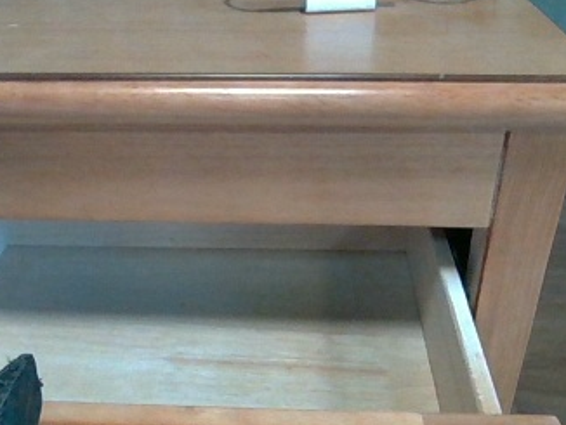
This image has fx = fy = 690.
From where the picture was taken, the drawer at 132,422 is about 27.9 cm away.
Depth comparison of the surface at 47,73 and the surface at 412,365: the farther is the surface at 412,365.
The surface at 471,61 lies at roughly 37.0 cm from the camera.
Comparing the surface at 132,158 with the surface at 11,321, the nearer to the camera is the surface at 132,158.
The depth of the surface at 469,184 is 38.2 cm.
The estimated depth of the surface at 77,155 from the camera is 37.9 cm.
